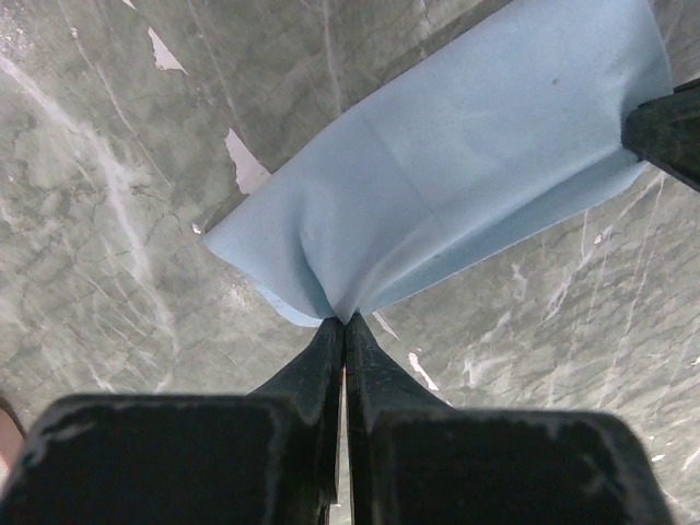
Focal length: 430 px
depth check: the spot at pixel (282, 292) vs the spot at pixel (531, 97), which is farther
the spot at pixel (282, 292)
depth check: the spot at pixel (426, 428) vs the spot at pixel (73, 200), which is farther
the spot at pixel (73, 200)
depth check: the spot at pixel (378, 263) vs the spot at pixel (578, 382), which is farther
the spot at pixel (578, 382)
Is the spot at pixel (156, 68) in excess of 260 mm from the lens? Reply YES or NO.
NO
